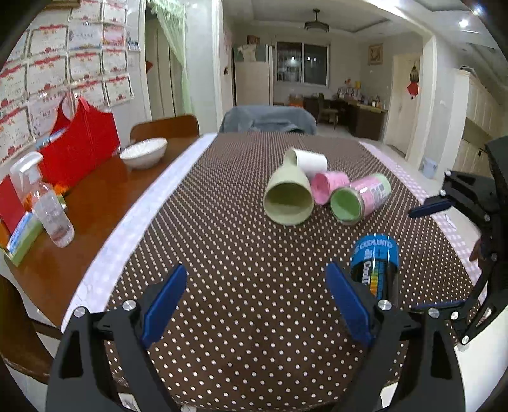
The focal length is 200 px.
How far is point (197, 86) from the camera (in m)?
1.910
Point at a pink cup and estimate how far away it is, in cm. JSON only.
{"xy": [325, 182], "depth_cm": 33.2}
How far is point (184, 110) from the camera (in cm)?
202.4
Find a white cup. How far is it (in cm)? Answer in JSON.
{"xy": [311, 162], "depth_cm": 40.5}
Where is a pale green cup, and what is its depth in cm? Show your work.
Location: (288, 202)
Opposite edges: (265, 189), (313, 201)
Apparent size = sqrt((313 - 265)**2 + (201 - 189)**2) = 49 px
Physical size ~ 8.0 cm
Distance = focal length * physical size / apparent size = 200 * 8.0 / 49 = 32.7 cm
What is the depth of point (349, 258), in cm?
25.8
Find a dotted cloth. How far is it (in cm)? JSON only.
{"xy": [256, 335], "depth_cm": 17.7}
